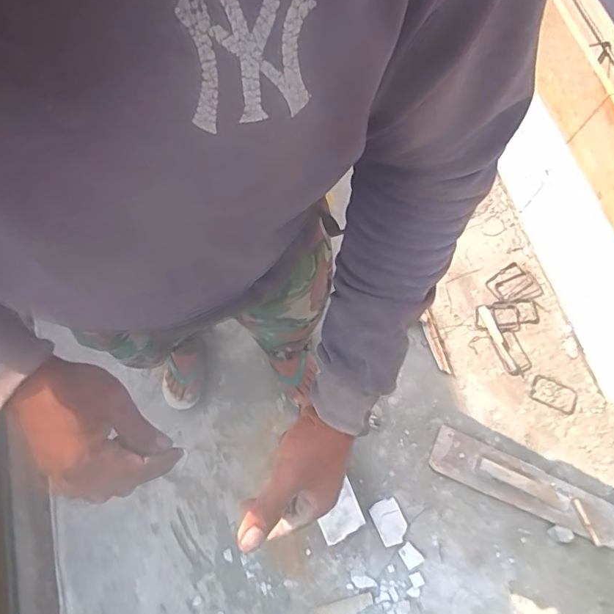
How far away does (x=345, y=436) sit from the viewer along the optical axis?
0.43 meters

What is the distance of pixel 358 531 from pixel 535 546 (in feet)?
1.53

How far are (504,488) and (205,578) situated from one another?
811 mm

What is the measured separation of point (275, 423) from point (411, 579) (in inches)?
20.66

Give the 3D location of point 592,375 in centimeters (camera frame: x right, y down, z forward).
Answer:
(79.5, 19.2, 131.4)

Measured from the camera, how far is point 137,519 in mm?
1314

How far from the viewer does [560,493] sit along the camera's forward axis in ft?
4.14

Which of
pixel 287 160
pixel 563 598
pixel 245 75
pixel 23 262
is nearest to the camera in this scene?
pixel 245 75

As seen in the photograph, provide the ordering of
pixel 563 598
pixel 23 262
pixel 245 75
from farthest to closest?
pixel 563 598 > pixel 23 262 > pixel 245 75

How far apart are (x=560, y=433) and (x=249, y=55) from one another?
140.7cm

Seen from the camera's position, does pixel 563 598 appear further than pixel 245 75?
Yes

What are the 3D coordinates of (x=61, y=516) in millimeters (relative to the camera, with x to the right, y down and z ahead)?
(-662, 566, 1323)

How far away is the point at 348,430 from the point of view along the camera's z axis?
42.7 cm

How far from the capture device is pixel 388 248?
400mm

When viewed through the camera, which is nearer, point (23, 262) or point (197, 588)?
point (23, 262)

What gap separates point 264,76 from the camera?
0.647 ft

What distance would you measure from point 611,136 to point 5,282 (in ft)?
3.68

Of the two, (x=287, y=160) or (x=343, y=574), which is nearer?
(x=287, y=160)

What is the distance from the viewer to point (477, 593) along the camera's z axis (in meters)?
1.22

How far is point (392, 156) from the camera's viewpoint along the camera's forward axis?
378 mm

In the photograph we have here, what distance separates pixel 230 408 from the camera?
4.467 feet

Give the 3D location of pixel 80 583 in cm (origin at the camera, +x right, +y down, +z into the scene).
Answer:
(-58.2, 71.1, 126.4)

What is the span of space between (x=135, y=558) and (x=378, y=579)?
0.63 meters
